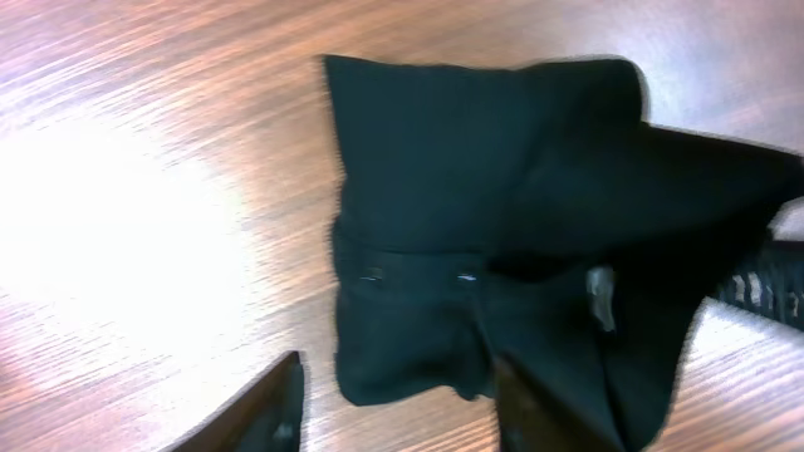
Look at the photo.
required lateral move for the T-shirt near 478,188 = right
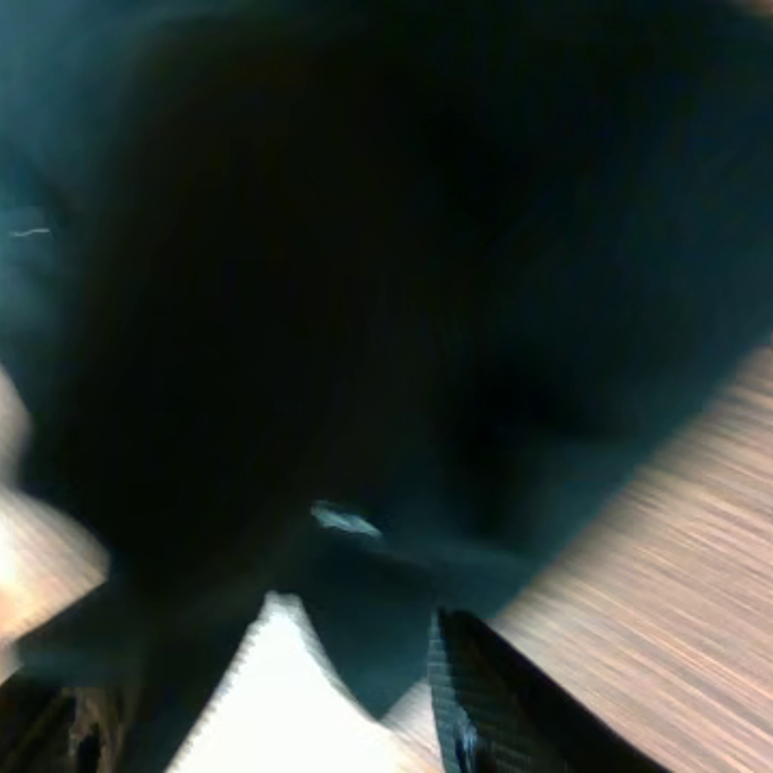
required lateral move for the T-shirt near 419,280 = right
